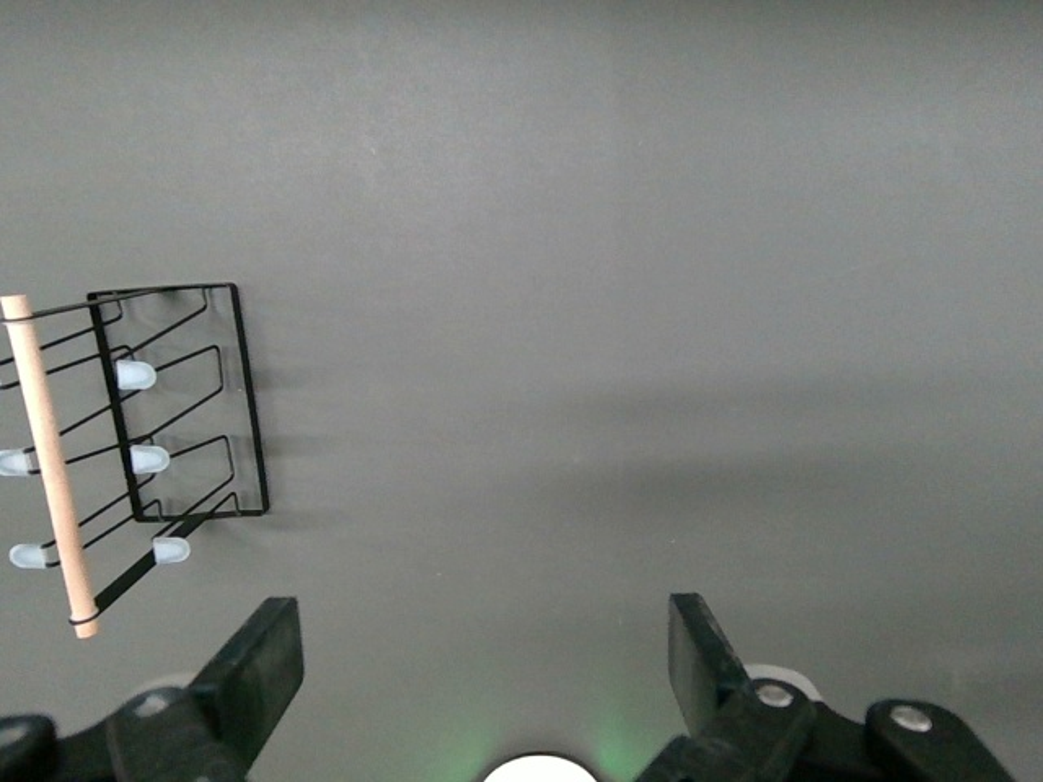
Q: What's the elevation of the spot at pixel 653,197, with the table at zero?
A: 0.0cm
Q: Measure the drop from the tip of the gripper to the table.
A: 43.4cm
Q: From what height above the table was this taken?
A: 57.9cm
